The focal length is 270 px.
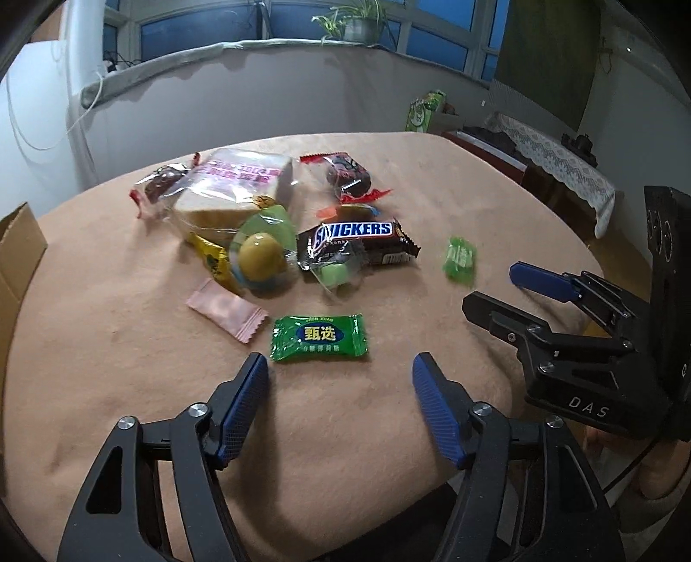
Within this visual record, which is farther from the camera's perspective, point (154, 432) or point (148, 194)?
point (148, 194)

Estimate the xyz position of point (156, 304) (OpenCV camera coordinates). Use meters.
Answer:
(-0.114, 0.010, 0.136)

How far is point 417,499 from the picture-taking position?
0.279 ft

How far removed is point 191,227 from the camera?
6.26 inches

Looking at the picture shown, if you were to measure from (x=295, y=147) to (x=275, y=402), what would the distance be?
311 mm

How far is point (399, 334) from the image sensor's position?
0.465 feet

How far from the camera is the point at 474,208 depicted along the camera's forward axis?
252 mm

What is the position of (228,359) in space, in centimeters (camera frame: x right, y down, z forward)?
(-5.6, 3.5, 12.1)

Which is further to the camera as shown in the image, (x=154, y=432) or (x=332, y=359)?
(x=332, y=359)

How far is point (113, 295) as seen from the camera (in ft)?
0.441

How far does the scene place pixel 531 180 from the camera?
3.285 feet

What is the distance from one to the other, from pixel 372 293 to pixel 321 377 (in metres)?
0.061

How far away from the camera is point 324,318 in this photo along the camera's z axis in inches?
5.40

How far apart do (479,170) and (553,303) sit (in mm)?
256

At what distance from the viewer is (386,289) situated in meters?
0.162

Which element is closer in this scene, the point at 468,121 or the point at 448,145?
the point at 448,145

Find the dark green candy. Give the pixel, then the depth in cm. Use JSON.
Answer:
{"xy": [318, 337], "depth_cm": 12.9}

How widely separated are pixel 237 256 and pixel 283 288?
33 millimetres
